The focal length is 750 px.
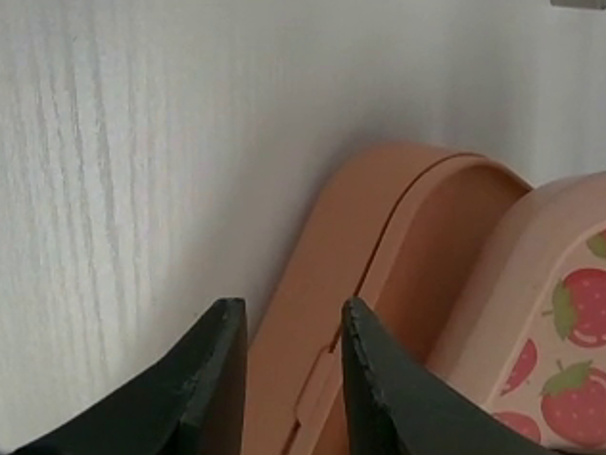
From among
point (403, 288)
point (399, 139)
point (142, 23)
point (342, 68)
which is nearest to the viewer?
point (142, 23)

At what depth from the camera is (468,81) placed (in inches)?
12.33

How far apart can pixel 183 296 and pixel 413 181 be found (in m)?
0.09

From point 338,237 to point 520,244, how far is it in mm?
61

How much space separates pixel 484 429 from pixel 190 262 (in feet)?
0.58

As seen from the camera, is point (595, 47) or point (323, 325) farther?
point (595, 47)

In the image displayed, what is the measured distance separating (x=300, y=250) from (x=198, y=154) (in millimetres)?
53

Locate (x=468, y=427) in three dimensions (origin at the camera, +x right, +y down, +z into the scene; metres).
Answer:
(0.019, 0.022, 0.084)

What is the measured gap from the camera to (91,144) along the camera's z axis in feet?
0.72

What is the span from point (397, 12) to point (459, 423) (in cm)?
22.1

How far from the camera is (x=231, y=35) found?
0.24m

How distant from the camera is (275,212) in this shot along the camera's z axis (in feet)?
0.88

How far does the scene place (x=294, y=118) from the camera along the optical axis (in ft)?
0.86

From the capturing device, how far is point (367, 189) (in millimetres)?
255

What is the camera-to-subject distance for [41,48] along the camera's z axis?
20.5 cm

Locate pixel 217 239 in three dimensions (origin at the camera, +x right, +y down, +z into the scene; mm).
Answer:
(-29, 4, 256)

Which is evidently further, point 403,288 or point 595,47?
point 595,47

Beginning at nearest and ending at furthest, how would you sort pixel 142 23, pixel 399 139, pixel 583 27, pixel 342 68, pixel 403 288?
pixel 142 23
pixel 403 288
pixel 342 68
pixel 399 139
pixel 583 27

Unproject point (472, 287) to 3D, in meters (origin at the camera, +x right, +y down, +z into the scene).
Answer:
(0.052, 0.018, 0.233)

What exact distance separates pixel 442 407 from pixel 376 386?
10 millimetres

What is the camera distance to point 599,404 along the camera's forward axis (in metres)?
0.23

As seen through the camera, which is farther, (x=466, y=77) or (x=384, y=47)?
(x=466, y=77)

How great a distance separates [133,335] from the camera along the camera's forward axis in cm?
24.5
